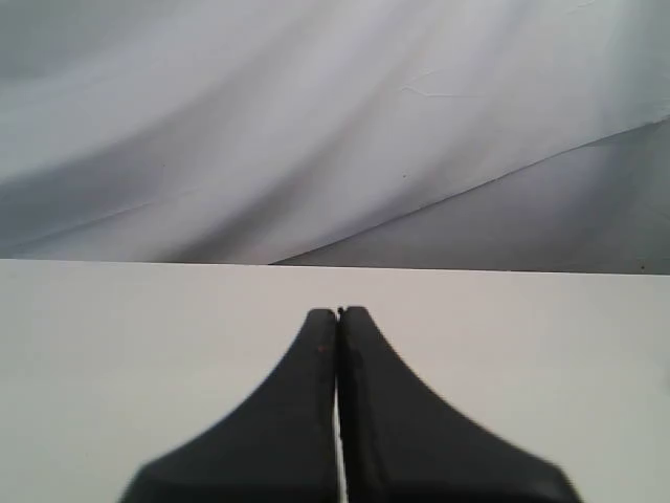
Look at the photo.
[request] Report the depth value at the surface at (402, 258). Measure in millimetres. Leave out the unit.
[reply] 993
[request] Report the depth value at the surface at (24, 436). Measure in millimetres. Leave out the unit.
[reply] 403
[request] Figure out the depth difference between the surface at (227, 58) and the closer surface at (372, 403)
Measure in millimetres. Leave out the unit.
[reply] 741
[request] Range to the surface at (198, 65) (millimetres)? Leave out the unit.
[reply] 817
